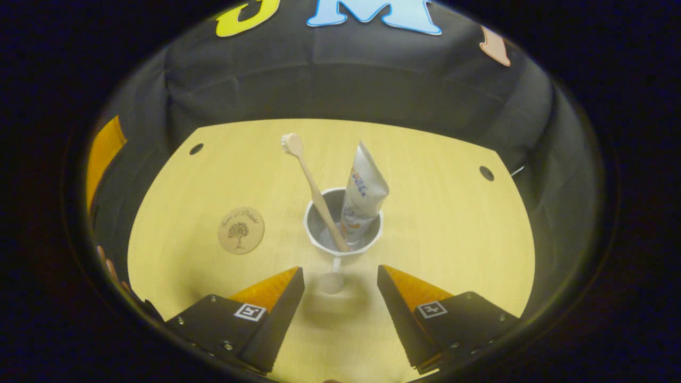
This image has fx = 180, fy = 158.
Operator: How long would a straight line from the spot at pixel 329,244 to the spot at pixel 392,203 be? Report lengths in cm. Reply in plain English.
Robot: roughly 13.9 cm
Operator: The spot at pixel 392,203 vs the spot at pixel 417,273: how much deeper into the scene is the first? Report lengths in cm. Reply in plain English.
Robot: Depth difference is 7.6 cm.
Operator: Please tell me the depth of the spot at pixel 396,158 as seen from the camera. Report lengths in cm. Reply in plain English.
Robot: It's 36.6 cm away.
